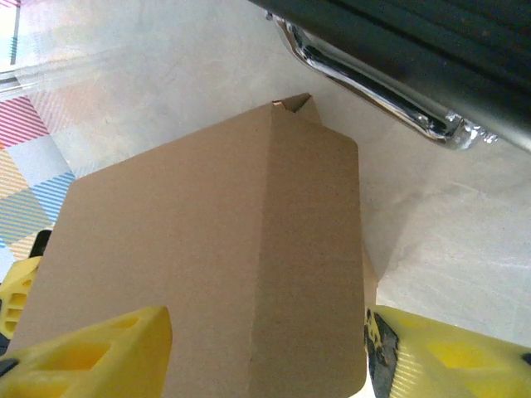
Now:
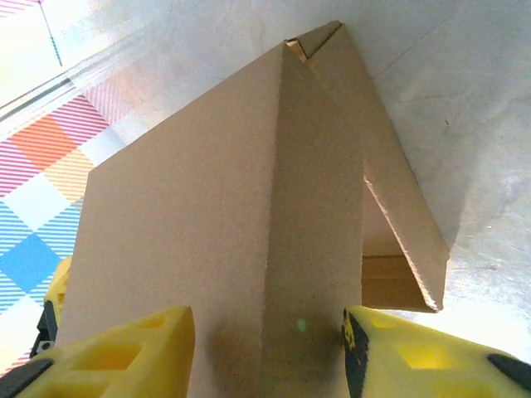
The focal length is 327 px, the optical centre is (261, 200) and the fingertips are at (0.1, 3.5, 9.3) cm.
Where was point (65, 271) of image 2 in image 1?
[27, 272]
